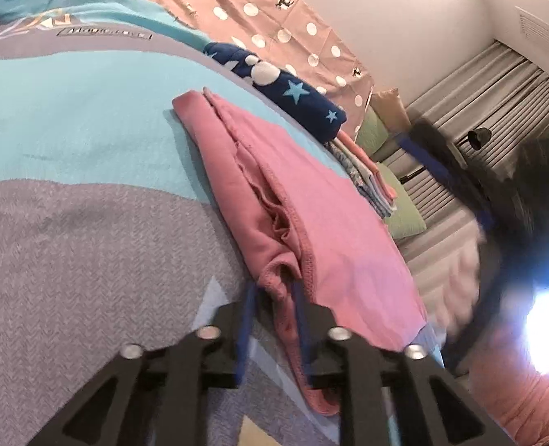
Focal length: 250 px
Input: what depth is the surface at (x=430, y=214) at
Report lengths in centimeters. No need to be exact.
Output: 135 centimeters
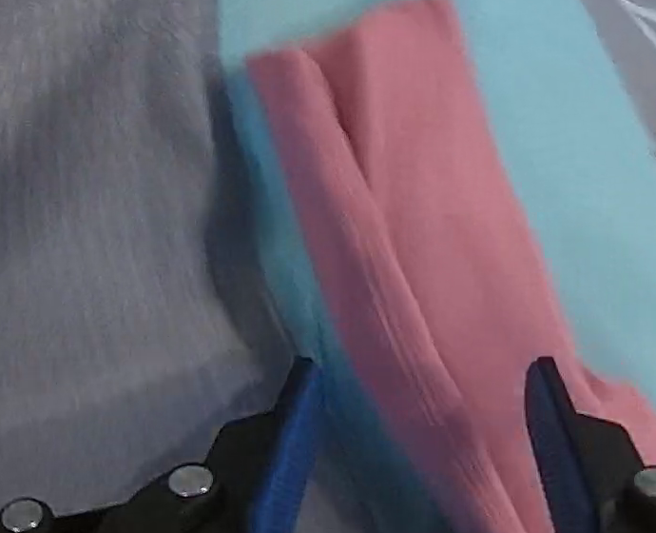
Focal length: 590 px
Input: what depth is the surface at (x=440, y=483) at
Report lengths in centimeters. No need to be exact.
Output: 11 centimeters
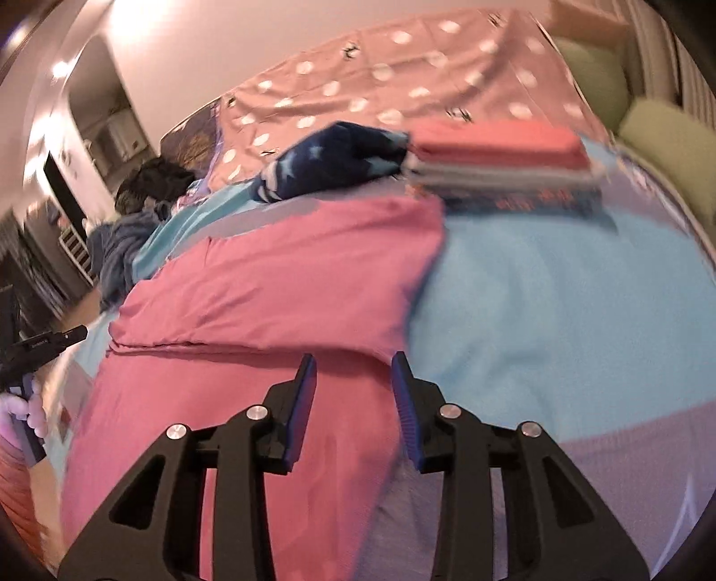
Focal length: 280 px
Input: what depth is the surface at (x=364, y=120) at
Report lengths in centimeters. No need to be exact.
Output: 69 centimeters
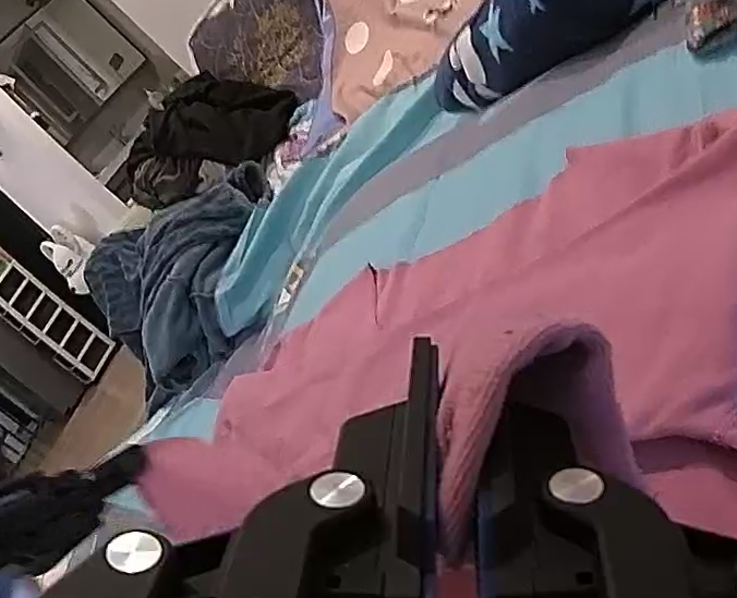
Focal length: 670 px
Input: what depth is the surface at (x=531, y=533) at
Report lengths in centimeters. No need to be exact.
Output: 8 centimeters
